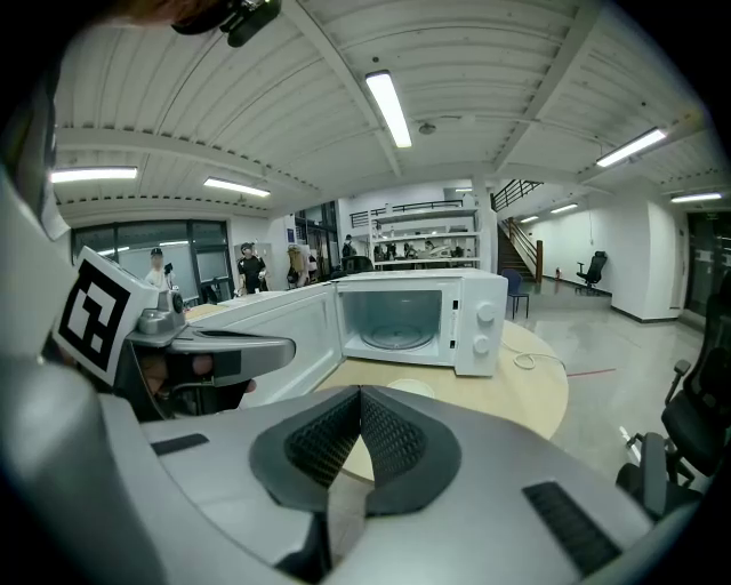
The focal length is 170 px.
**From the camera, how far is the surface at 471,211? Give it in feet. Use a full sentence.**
The surface at 471,211 appears at a camera distance of 9 ft.

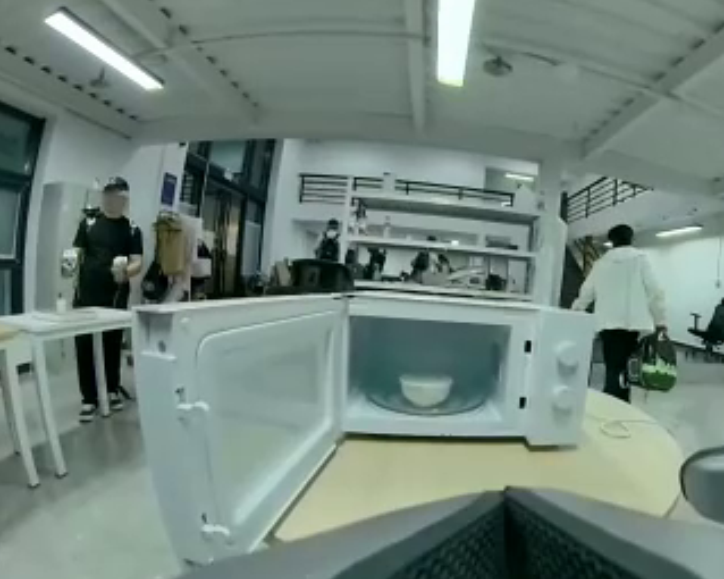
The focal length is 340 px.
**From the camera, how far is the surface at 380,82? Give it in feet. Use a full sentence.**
The surface at 380,82 appears at a camera distance of 11 ft.

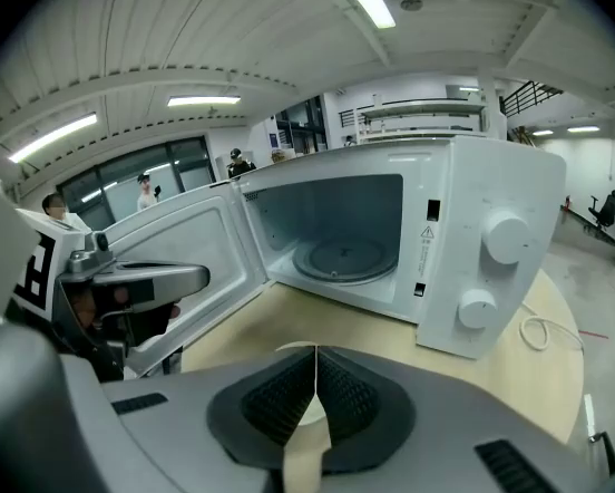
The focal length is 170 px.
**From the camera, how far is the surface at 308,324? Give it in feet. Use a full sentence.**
The surface at 308,324 appears at a camera distance of 1 ft.

